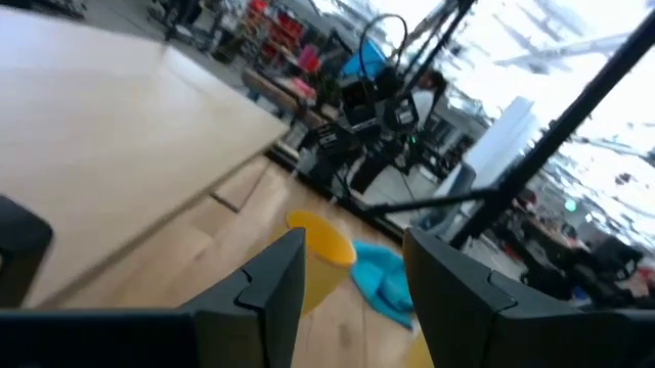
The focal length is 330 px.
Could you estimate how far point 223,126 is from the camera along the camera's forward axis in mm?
308

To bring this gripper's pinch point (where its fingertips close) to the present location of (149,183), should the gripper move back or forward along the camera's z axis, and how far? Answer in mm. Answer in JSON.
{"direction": "forward", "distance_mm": 60}

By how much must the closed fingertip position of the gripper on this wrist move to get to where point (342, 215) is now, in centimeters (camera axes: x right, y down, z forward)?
(1.7, 4.5, 63.7)

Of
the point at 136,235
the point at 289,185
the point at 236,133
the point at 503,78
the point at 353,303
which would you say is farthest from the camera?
the point at 503,78

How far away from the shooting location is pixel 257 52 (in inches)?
151.38

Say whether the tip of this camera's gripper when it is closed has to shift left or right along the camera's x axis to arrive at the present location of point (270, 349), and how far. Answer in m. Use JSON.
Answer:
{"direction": "left", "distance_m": 0.021}

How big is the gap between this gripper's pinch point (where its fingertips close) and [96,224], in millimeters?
103

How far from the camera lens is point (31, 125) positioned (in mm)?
157

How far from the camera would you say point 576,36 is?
3410 mm

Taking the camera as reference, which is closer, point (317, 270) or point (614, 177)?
point (317, 270)

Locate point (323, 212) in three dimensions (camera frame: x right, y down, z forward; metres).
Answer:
(-0.013, 0.054, 0.699)

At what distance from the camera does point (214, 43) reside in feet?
12.77

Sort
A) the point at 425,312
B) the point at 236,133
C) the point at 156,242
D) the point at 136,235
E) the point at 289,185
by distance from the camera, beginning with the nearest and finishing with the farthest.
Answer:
1. the point at 425,312
2. the point at 136,235
3. the point at 236,133
4. the point at 156,242
5. the point at 289,185

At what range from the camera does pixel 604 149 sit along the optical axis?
3510 millimetres

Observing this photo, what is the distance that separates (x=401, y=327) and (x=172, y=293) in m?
0.33

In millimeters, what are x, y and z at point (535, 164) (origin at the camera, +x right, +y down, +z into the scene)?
(450, -49, 719)

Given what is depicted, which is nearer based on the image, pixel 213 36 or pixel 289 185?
pixel 289 185

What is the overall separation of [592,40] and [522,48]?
0.62 meters

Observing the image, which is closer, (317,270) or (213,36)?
(317,270)

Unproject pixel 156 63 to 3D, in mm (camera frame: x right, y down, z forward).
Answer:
(-188, -133, 355)

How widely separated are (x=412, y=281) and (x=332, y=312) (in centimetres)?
35.3

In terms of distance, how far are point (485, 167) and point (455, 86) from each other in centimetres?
117.8

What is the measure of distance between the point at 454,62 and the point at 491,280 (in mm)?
4318

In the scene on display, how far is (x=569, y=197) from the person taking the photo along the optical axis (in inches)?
143.27

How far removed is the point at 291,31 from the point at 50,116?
398.6 centimetres

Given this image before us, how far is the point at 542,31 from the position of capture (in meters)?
3.51

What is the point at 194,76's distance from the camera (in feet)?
1.32
